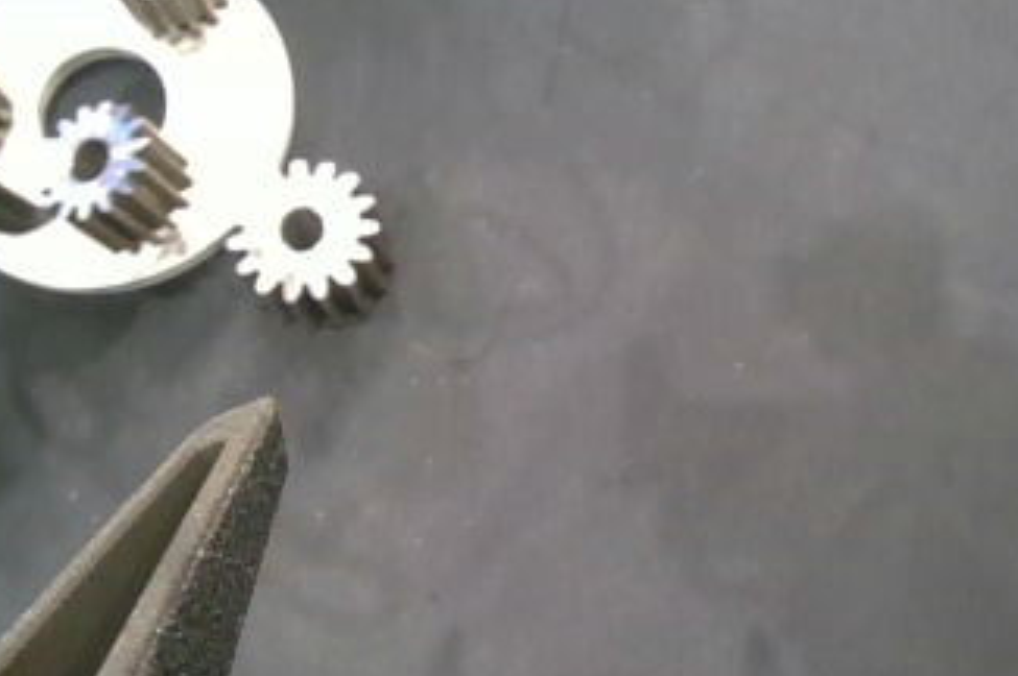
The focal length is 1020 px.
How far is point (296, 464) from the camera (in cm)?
35.6
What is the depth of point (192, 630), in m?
0.095
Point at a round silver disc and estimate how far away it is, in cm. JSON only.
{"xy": [45, 23], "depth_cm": 37.6}
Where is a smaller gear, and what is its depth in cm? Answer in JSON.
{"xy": [311, 242], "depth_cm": 36.1}
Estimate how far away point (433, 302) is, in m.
0.365
